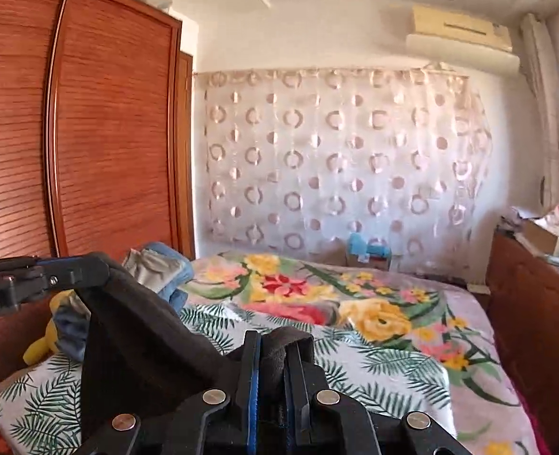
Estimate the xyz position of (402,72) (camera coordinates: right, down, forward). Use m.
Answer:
(0.852, -1.109, 1.753)

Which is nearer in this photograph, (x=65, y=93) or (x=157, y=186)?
(x=65, y=93)

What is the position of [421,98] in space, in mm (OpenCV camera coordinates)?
(974, -916, 1750)

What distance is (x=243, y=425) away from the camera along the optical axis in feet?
0.215

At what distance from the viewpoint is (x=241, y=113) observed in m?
2.170

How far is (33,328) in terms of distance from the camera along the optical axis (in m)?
0.675

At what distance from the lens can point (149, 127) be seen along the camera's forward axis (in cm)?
120.3

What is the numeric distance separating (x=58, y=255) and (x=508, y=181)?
257.1 cm

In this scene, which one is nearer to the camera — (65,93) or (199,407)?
(199,407)

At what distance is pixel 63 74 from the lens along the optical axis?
2.361 ft

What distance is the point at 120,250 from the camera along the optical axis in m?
1.109

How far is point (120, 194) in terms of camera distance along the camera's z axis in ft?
3.583

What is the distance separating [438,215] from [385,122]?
729mm

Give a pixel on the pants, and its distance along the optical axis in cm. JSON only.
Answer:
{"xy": [143, 336], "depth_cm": 14.4}

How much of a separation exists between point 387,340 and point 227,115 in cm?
196.3

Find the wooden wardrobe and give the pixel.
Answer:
[10,132]

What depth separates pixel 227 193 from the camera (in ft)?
7.724

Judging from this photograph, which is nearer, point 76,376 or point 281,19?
point 76,376

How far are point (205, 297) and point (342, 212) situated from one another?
4.283 ft
